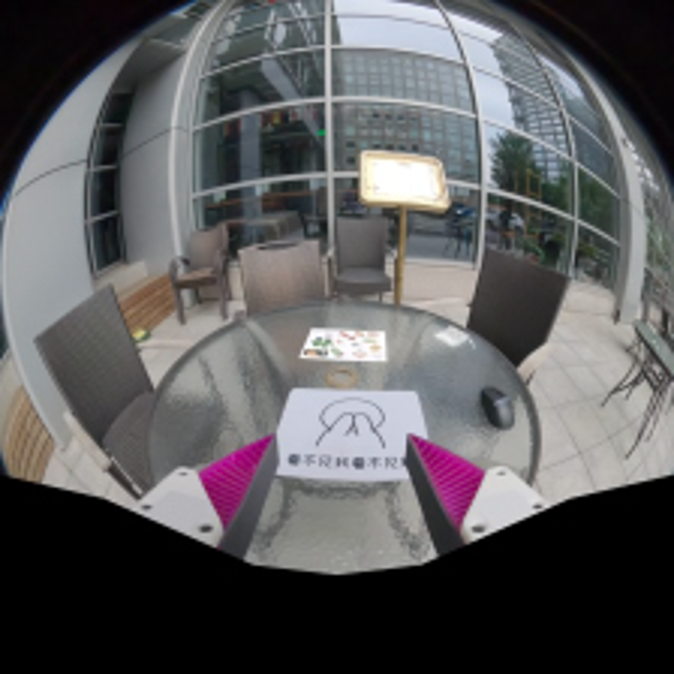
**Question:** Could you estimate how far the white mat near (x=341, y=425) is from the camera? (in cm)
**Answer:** Roughly 45.9 centimetres.

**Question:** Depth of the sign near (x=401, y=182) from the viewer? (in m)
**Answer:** Somewhere near 1.081 metres.

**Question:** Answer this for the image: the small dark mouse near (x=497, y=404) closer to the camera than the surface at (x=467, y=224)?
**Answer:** Yes.

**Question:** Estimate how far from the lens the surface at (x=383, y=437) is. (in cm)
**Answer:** 43.0 centimetres.

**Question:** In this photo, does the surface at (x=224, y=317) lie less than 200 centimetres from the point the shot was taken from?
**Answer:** No.

